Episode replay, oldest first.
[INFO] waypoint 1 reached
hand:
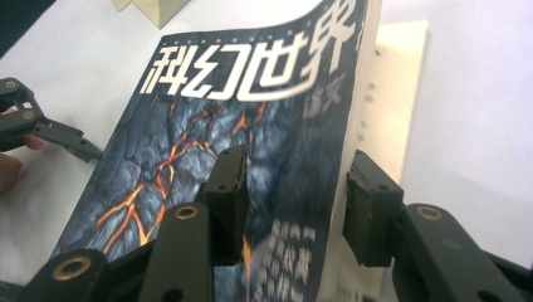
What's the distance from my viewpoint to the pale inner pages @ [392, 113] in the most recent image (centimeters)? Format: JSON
{"estimate_cm": 12.6}

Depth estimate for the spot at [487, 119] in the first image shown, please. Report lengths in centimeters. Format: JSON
{"estimate_cm": 10.9}

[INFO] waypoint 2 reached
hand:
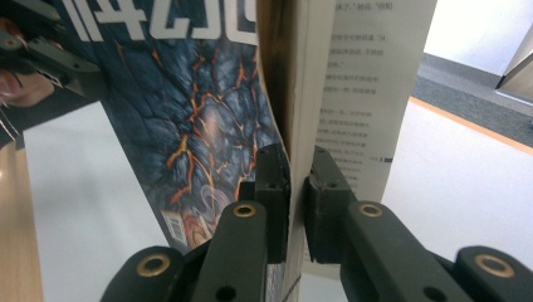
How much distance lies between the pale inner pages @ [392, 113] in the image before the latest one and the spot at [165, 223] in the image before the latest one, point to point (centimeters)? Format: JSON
{"estimate_cm": 10.8}

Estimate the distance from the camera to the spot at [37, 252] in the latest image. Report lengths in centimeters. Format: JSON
{"estimate_cm": 29.3}

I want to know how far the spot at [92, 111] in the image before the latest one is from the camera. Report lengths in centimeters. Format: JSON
{"estimate_cm": 23.3}

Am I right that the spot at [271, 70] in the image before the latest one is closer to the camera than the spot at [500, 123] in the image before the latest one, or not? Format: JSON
{"estimate": false}

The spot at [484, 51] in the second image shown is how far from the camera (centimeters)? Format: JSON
{"estimate_cm": 144.3}

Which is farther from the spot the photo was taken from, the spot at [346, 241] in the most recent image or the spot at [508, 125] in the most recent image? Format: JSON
{"estimate": "spot at [508, 125] in the most recent image"}

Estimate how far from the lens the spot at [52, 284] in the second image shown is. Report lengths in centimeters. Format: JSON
{"estimate_cm": 26.6}

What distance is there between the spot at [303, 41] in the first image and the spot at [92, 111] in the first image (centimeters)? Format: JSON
{"estimate_cm": 18.8}

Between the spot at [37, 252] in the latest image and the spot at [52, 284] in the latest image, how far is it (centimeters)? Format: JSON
{"estimate_cm": 5.1}

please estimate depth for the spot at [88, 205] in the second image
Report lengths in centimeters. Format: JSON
{"estimate_cm": 33.4}

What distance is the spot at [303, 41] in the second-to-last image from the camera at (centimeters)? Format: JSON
{"estimate_cm": 16.0}

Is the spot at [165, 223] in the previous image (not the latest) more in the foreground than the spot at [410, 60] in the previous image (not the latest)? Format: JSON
{"estimate": true}

